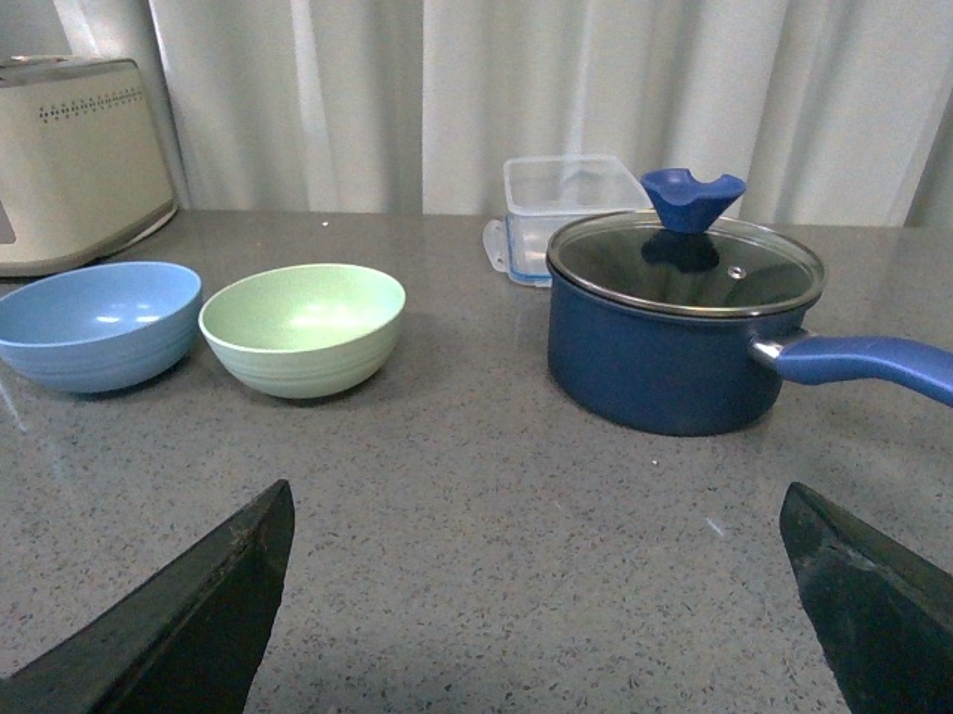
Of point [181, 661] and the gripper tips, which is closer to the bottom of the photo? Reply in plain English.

Point [181, 661] is closer to the bottom edge than the gripper tips.

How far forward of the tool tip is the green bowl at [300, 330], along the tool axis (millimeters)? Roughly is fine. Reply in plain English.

Along the gripper's pointing direction, the green bowl at [300, 330] lies ahead of the fingertips by 318 mm.

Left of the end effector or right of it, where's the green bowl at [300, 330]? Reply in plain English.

Aligning the TCP with the green bowl at [300, 330] requires a shift to the left.

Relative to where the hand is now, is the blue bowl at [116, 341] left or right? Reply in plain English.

In this image, the blue bowl at [116, 341] sits on the gripper's left.

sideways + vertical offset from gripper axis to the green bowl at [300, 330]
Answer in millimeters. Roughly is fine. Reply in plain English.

To line the gripper up with the green bowl at [300, 330] in its own frame, it should move 141 mm left and 130 mm down.

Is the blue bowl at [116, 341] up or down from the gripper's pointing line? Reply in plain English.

In the gripper's own frame, the vertical direction toward the blue bowl at [116, 341] is down.

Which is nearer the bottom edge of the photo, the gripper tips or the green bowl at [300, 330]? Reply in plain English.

The gripper tips are nearer the bottom of the photo than the green bowl at [300, 330].

